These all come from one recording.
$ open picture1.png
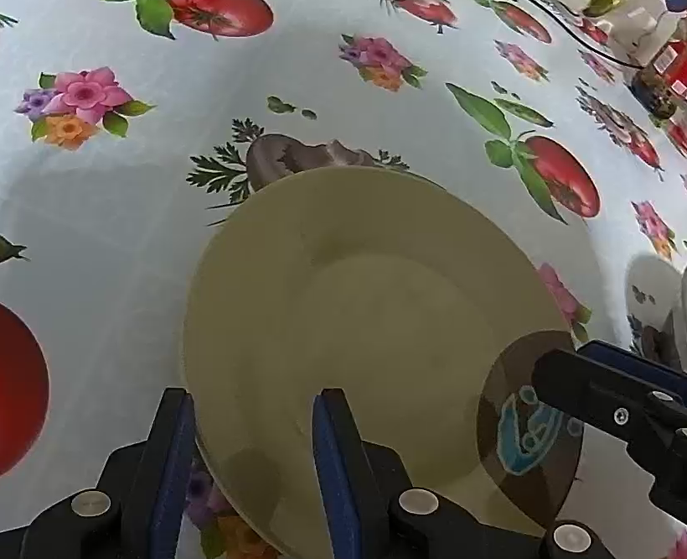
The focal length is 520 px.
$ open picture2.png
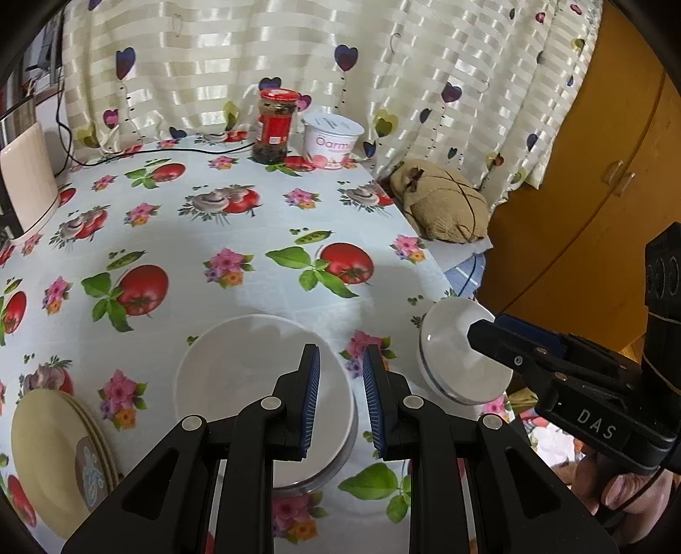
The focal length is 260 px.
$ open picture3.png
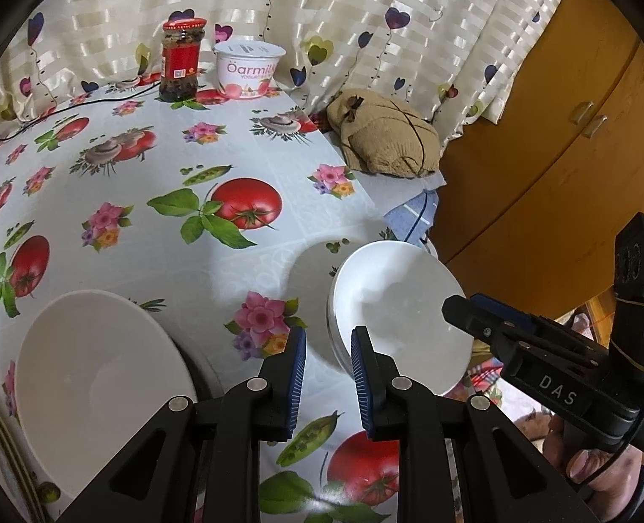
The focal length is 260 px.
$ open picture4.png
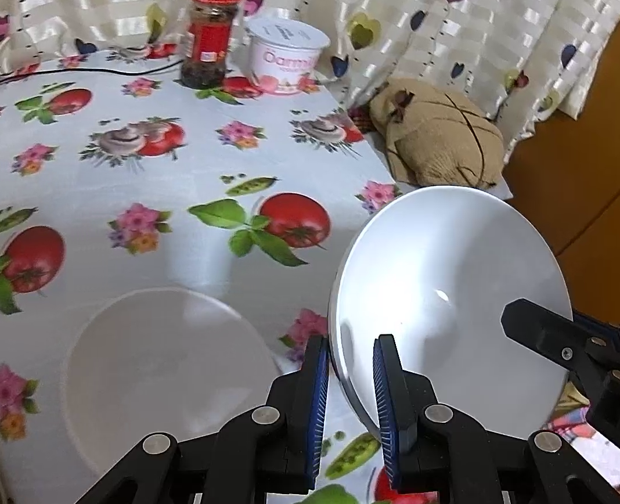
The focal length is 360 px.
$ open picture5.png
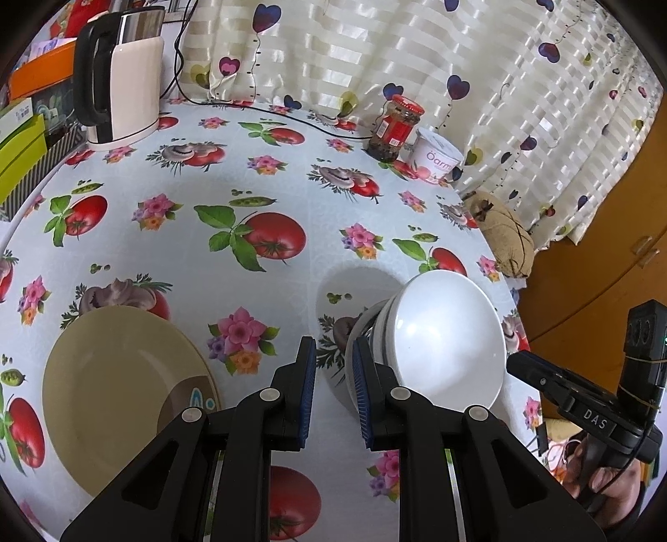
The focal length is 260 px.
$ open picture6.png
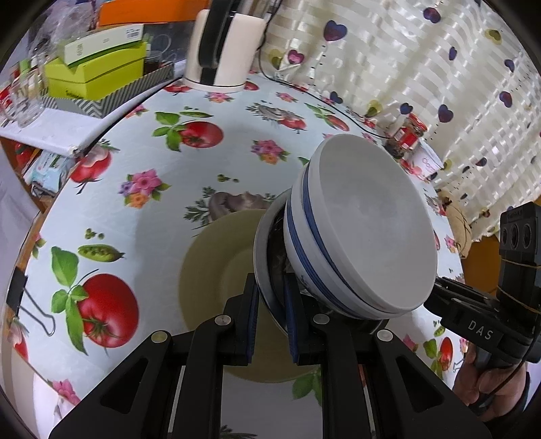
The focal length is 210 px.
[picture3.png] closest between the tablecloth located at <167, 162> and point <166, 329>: Point <166, 329>
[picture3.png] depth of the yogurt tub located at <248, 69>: 294 mm
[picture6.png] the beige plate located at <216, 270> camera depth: 160 mm
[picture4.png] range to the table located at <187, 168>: 336 mm
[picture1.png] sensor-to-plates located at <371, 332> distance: 171 mm
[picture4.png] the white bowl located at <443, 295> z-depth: 164 mm
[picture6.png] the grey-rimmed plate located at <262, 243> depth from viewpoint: 123 mm
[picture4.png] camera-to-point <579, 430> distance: 570 mm
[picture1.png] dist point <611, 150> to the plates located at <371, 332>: 327 mm
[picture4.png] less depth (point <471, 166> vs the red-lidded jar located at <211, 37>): The red-lidded jar located at <211, 37>
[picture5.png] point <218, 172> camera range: 291 mm
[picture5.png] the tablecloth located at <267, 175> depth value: 315 mm
